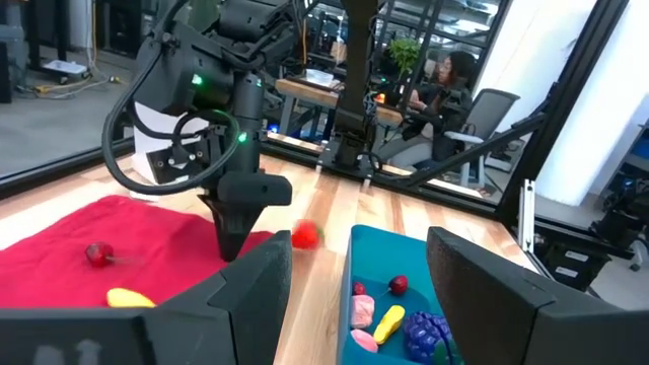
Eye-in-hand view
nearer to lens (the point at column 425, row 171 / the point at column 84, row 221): the point at column 84, row 221
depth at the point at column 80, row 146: 2261 millimetres
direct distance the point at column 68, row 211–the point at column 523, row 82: 4358 millimetres
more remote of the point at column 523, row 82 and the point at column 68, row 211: the point at column 523, row 82
